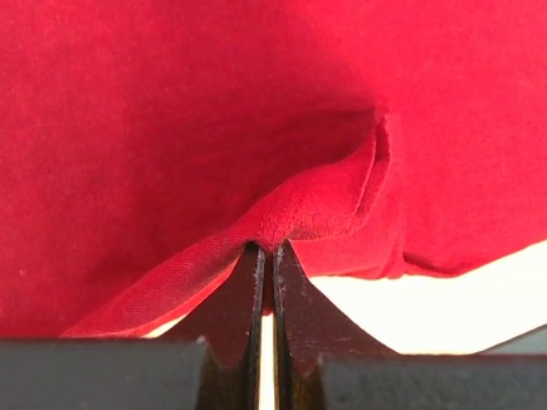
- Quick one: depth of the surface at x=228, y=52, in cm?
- Roughly 24.5 cm.
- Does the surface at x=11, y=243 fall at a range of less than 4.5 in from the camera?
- No.
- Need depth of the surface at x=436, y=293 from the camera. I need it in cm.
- Roughly 32.5 cm.
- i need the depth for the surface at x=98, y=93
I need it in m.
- Roughly 0.233 m.
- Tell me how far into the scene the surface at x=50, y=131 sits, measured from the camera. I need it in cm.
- Roughly 23.2 cm.
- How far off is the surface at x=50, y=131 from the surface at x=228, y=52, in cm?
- Roughly 9.4 cm.
